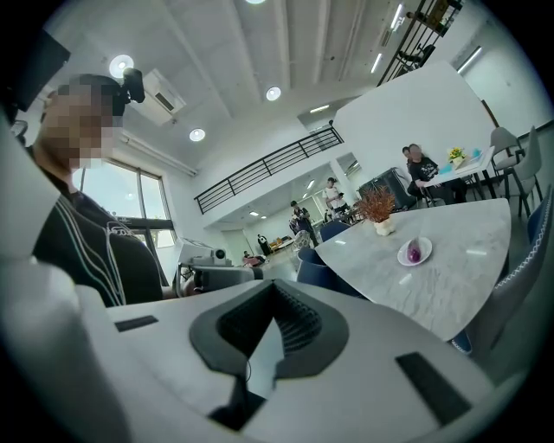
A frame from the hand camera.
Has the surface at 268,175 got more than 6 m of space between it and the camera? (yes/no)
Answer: No
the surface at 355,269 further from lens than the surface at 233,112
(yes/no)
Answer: No
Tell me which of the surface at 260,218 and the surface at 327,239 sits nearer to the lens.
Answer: The surface at 327,239
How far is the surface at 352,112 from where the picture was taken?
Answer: 3.11 m
